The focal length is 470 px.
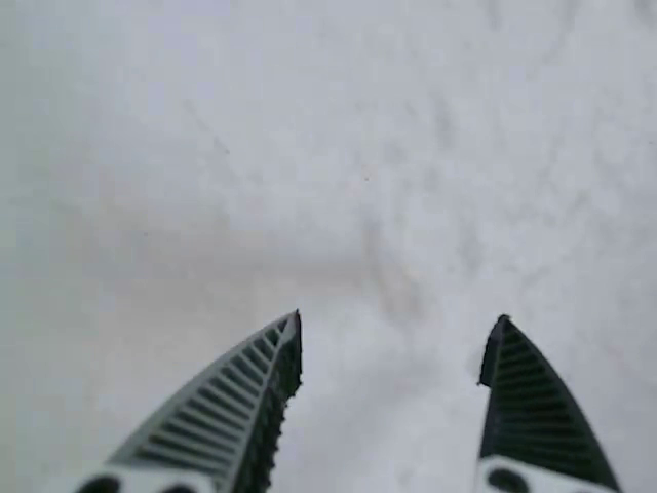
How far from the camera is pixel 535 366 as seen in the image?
0.344ft

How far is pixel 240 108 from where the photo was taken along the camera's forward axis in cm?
14.4

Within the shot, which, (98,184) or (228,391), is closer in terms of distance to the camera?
(228,391)

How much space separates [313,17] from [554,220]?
0.097m

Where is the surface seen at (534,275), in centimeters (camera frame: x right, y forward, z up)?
(7.0, 15.2, -1.1)

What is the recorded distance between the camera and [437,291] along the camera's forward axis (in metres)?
0.154

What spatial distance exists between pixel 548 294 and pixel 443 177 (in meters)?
0.052

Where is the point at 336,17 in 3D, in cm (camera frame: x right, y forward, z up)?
(0.6, 13.9, 6.6)

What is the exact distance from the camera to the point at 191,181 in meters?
0.149

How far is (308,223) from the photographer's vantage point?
5.94 inches

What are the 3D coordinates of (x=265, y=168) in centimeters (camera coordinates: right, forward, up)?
(-1.7, 14.8, 2.3)

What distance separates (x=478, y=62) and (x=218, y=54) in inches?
3.09

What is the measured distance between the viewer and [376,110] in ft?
0.473

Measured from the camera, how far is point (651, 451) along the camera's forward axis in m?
0.165

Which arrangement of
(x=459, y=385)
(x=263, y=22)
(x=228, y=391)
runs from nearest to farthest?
(x=228, y=391) → (x=263, y=22) → (x=459, y=385)

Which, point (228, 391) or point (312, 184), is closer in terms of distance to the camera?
point (228, 391)

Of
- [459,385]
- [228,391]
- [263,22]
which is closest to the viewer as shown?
[228,391]

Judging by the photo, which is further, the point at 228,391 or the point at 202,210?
the point at 202,210

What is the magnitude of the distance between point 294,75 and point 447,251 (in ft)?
0.240

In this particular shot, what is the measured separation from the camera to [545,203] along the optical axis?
0.148 meters

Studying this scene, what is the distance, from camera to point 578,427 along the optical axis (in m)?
0.089

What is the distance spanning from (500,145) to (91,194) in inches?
5.12
